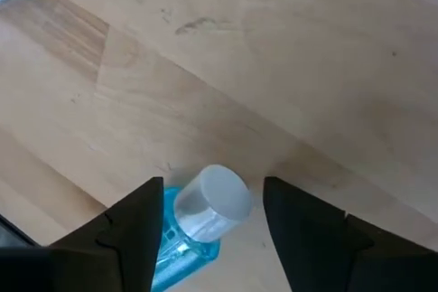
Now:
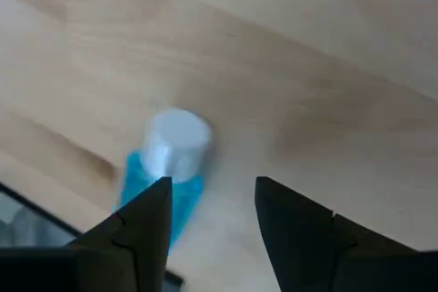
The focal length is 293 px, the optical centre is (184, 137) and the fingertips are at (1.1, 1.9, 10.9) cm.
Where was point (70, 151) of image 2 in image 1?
[72, 193]
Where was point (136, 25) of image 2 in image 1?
[163, 101]
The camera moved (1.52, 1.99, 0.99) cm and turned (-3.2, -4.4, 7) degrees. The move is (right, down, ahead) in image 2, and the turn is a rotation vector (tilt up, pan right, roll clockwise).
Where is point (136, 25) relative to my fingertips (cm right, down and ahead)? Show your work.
Match in image 1: (163, 101)
Lens distortion: small
Corrected for the turn = (163, 101) rotated by (3.2, 4.4, -7) degrees = (180, 86)
Shift in y = 86 - 25 = 61 px
Pixels from centre = 86 - 137 = -51 px
Depth = (focal length · move down - pixels from centre · move ahead) / shift = (293 · 1.99 - (-51) · 0.99) / 61 = (583.07 - (-50.49)) / 61 = 633.56 / 61 = 10.4 cm
Right of the camera = (x - centre x) · depth / focal length = (136 - 184) · 10.4 / 293 = -1.7 cm
Down from the camera = (y - centre y) · depth / focal length = (25 - 137) · 10.4 / 293 = -4.0 cm
Offset = (right, down, depth) - fingertips = (-1.7, -4.0, 10.4) - (1.1, 1.9, 10.9) = (-2.8, -5.9, -0.5) cm
Between the fingers? no
